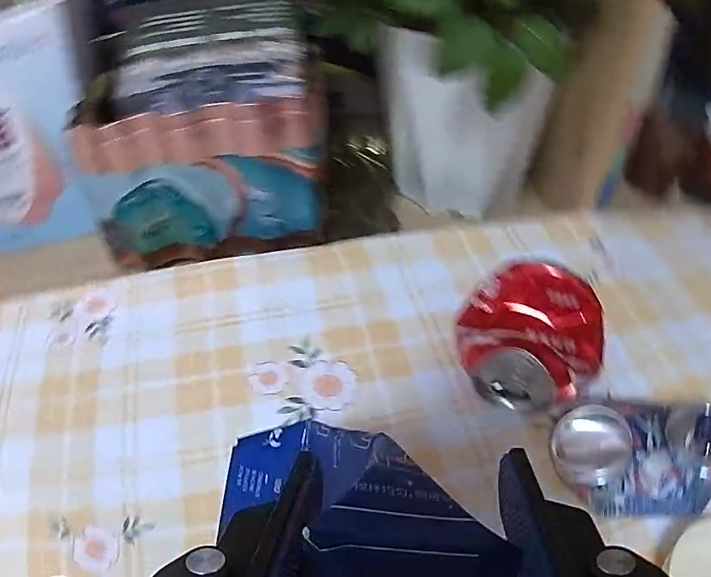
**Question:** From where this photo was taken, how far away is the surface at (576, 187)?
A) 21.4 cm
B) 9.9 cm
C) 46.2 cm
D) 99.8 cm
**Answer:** C) 46.2 cm

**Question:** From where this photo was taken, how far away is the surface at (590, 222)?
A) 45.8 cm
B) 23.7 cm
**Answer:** A) 45.8 cm

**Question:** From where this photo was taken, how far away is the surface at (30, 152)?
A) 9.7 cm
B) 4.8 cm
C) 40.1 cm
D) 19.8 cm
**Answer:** C) 40.1 cm

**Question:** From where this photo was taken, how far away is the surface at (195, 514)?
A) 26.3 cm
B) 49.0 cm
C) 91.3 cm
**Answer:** A) 26.3 cm

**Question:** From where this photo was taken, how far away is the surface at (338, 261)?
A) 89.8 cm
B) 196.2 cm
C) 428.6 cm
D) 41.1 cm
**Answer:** D) 41.1 cm

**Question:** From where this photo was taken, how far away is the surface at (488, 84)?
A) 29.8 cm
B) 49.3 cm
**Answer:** A) 29.8 cm

